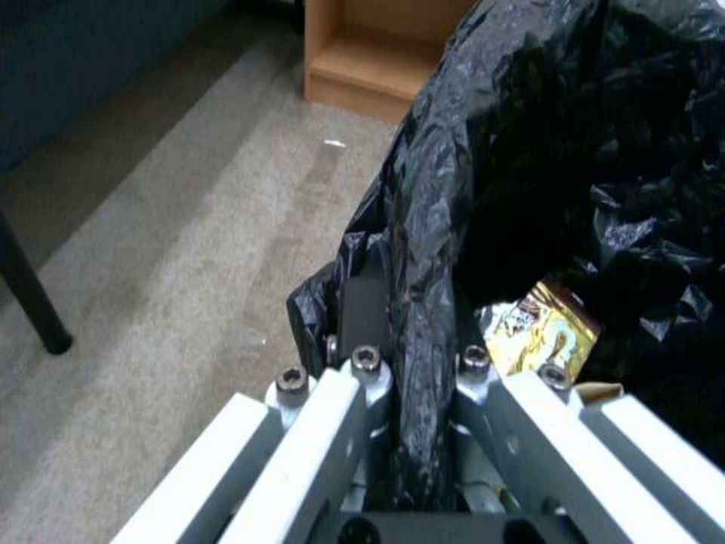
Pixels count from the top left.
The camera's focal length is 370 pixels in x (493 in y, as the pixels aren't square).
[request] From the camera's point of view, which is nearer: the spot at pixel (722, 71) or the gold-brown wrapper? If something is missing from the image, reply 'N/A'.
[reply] spot at pixel (722, 71)
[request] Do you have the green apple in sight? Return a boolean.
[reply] False
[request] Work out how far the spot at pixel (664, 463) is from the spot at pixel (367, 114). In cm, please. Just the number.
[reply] 87.7
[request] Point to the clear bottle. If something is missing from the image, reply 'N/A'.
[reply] N/A
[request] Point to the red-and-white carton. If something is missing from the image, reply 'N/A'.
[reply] N/A
